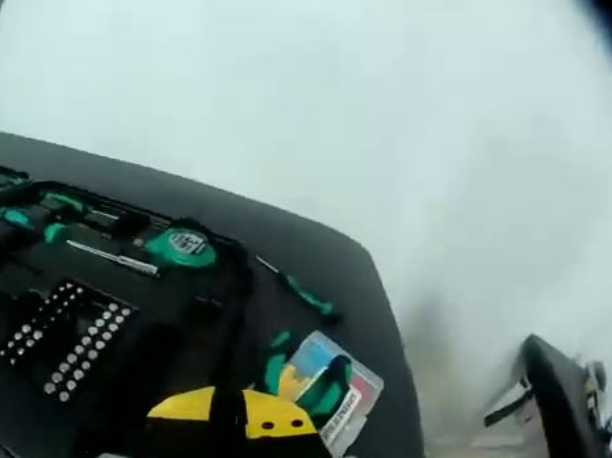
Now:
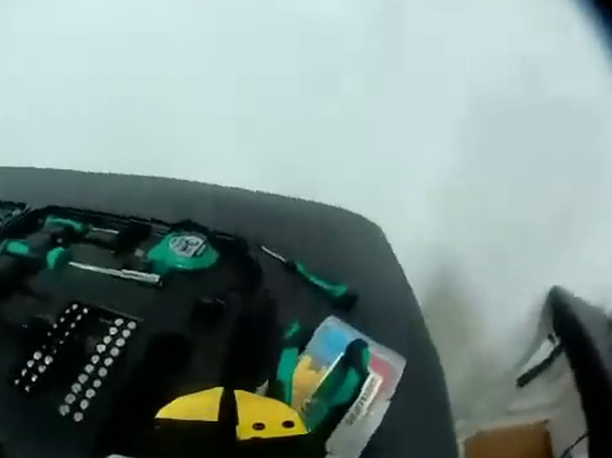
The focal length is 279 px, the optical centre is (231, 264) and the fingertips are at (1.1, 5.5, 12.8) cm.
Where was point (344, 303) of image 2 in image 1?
[330, 321]
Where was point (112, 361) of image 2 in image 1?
[103, 345]
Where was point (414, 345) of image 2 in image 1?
[392, 369]
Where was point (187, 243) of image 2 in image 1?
[186, 240]
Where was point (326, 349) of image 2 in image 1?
[310, 361]
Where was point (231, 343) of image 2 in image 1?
[222, 343]
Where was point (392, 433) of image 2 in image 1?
[366, 449]
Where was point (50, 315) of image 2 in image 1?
[43, 290]
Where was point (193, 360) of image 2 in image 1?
[184, 355]
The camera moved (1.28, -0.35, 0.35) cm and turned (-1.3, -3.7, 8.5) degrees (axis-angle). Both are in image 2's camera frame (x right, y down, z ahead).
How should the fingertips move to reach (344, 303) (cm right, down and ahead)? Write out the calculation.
In image 1: (330, 321)
Lens distortion: small
Corrected for the turn = (330, 321) rotated by (1.3, 3.7, -8.5) degrees = (357, 299)
Shift in x = 357 - 344 = 13 px
Pixels from centre = 357 - 231 = 126 px
Depth = (focal length * move right - pixels from centre * move ahead) / shift = (279 * 1.28 - 126 * 0.35) / 13 = (357.12 - 44.1) / 13 = 313.02 / 13 = 24.1 cm
Right of the camera ≈ 10.4 cm
Down from the camera ≈ 3.6 cm
Offset = (right, down, depth) - fingertips = (10.4, 3.6, 24.1) - (1.1, 5.5, 12.8) = (9.3, -1.9, 11.3) cm
Would the fingertips close on that exact spot? no
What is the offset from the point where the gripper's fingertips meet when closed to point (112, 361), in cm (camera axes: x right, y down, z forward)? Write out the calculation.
In image 1: (103, 345)
Lens distortion: too large to triangulate
Depth by eye ≈ 14.3 cm
Right of the camera ≈ -6.9 cm
Down from the camera ≈ 5.6 cm
Offset = (right, down, depth) - fingertips = (-6.9, 5.6, 14.3) - (1.1, 5.5, 12.8) = (-8.0, 0.1, 1.5) cm
Would the fingertips close on that exact spot? no
